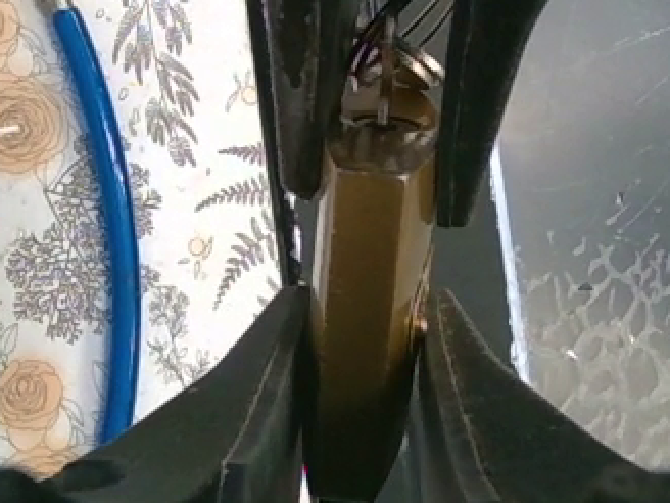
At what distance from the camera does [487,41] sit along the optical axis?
99 mm

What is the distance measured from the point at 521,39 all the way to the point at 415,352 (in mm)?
46

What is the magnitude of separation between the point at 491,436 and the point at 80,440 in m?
0.301

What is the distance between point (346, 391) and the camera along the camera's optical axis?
117 millimetres

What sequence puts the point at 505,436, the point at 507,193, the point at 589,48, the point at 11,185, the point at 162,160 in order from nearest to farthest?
the point at 505,436 → the point at 11,185 → the point at 162,160 → the point at 507,193 → the point at 589,48

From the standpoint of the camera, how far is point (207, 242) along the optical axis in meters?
0.387

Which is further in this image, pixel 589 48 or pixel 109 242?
pixel 589 48

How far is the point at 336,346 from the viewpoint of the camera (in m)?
0.115

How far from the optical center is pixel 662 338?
527 mm

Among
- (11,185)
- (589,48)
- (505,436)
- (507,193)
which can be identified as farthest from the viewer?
(589,48)

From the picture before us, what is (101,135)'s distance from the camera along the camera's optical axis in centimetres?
35.7

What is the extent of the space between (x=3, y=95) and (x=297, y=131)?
26.9cm

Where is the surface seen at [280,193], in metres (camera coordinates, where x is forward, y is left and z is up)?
(0.406, 0.024, 0.027)

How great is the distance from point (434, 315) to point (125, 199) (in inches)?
10.04

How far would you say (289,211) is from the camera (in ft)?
1.335

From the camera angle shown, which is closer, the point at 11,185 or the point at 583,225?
the point at 11,185

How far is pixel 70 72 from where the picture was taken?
14.14 inches

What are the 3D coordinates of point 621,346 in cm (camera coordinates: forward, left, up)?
(50.9, -16.8, -5.5)

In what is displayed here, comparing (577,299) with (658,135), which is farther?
(658,135)

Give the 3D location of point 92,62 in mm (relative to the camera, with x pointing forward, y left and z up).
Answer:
(356, 98, 77)

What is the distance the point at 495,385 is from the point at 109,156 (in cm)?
28.5

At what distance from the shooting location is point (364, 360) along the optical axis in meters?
0.115

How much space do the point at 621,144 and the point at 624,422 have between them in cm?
16.3
